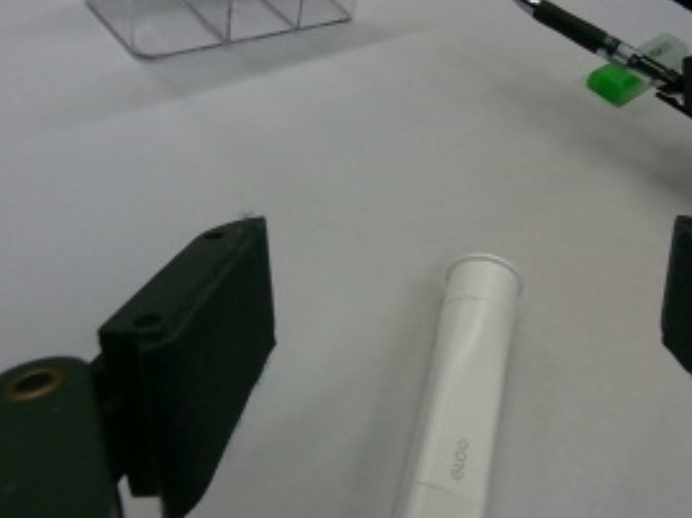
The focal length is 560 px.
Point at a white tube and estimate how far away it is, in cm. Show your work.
Location: (462, 391)
Endpoints: (428, 382), (502, 394)
Apparent span = √((502 − 428)² + (394 − 382)²) = 75 px
Real span ≈ 2.1 cm
Distance from the camera = focal length × real span / apparent span = 560 × 2.1 / 75 = 15.7 cm
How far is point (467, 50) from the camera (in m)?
0.338
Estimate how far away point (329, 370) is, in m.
0.168
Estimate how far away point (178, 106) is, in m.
0.229
